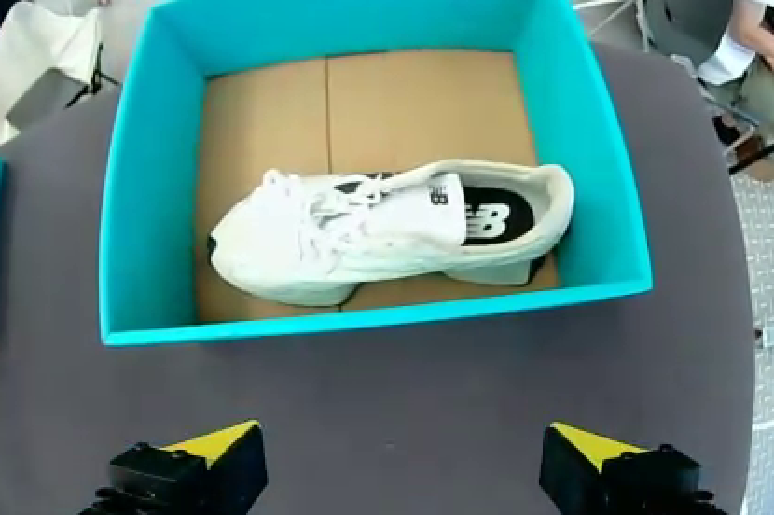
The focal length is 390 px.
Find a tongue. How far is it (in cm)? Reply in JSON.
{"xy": [429, 209], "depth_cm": 25.7}
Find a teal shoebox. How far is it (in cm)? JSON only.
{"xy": [360, 6], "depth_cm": 30.1}
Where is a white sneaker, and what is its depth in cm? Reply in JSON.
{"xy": [301, 239], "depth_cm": 27.1}
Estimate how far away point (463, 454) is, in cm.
34.3
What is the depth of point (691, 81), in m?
0.410
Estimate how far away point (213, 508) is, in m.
0.073
